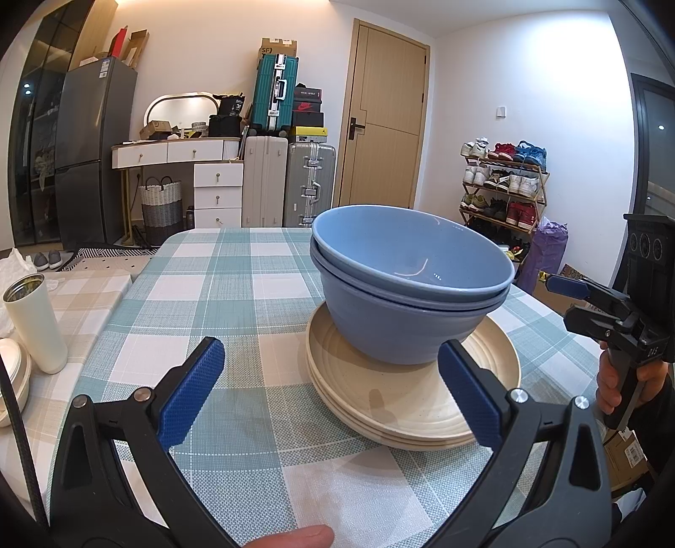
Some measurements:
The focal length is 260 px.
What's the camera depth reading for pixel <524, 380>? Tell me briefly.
Close to 216 mm.

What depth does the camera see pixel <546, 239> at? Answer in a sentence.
It's about 1202 mm away.

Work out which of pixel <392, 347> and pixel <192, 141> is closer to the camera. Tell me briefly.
Should be pixel <392, 347>.

